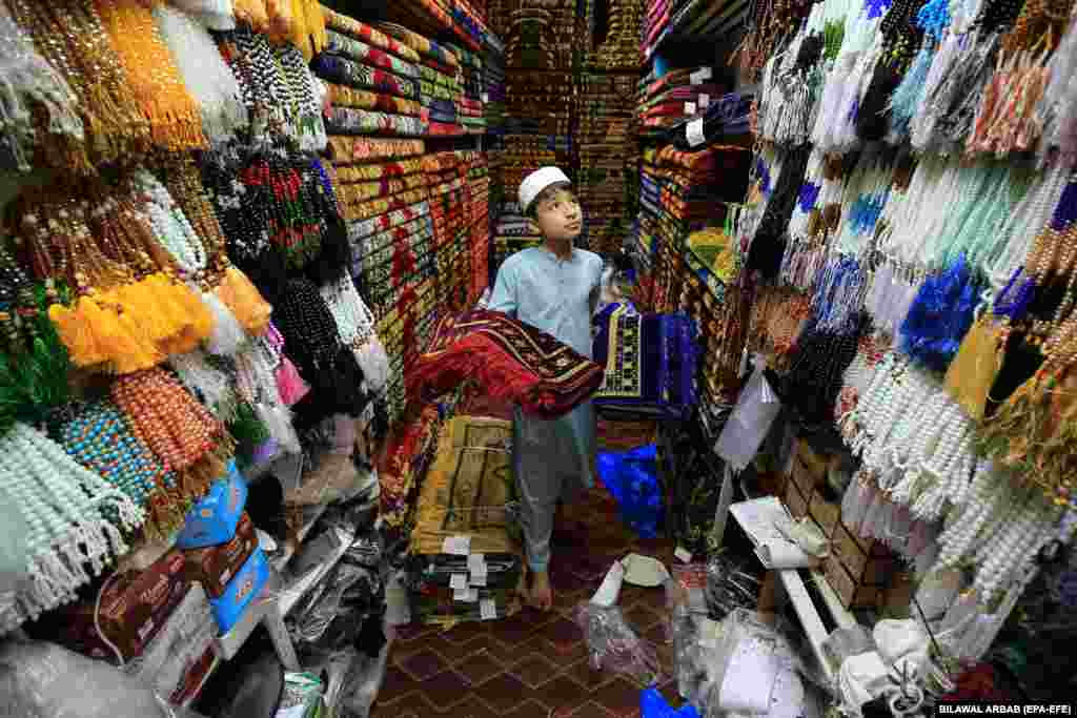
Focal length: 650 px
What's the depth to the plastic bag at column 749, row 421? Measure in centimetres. Looks like 197.0 centimetres.
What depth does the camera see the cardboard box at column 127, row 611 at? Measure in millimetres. About 1013 millimetres from the camera.
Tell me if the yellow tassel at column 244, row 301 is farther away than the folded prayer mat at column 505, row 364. no
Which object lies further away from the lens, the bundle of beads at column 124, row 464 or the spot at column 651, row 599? The more distant is the spot at column 651, row 599.
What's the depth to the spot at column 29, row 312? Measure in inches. Approximately 35.4 inches.
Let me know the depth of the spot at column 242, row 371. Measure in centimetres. It's 125.4 centimetres away.
